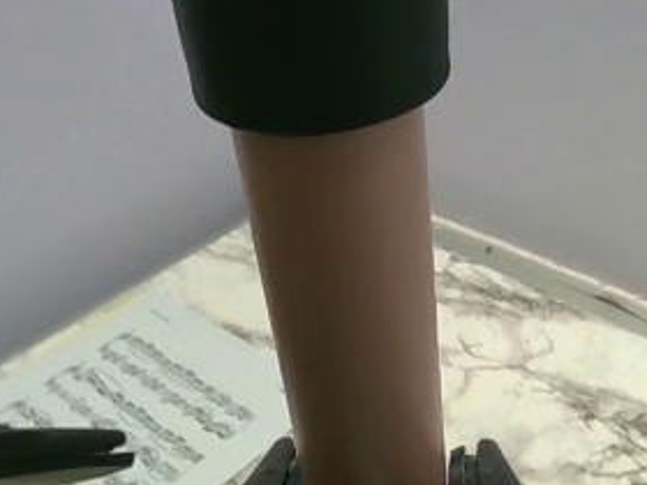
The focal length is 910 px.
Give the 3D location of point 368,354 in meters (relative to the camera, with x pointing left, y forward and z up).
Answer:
(-0.005, 0.093, -0.012)

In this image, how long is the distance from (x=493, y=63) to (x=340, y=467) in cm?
61.2

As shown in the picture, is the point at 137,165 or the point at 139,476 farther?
the point at 137,165

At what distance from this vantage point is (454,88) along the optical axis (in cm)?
72.3

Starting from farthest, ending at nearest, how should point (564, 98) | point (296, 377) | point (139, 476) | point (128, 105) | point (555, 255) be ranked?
point (128, 105), point (555, 255), point (564, 98), point (139, 476), point (296, 377)

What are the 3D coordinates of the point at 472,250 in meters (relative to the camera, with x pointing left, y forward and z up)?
(-0.124, 0.747, -0.007)

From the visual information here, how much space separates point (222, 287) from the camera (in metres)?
0.746

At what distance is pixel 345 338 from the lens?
9.2cm

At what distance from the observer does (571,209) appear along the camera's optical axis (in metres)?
0.687

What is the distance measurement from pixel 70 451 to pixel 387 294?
94 mm

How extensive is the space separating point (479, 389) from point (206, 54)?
21.81 inches

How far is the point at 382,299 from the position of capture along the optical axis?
9.0 centimetres

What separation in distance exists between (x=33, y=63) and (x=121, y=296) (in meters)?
0.186

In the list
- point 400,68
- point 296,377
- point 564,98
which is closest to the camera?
point 400,68

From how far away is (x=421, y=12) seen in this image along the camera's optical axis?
77 millimetres

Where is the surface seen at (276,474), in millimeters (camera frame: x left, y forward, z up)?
(6, 123, -32)

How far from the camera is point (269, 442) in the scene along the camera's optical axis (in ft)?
1.951

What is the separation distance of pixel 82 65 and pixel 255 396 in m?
0.293

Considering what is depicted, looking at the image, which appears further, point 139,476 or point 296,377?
point 139,476

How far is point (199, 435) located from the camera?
610 millimetres

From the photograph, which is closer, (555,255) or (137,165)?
(555,255)

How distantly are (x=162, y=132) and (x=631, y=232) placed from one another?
39.9 cm

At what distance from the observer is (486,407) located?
1.941 feet
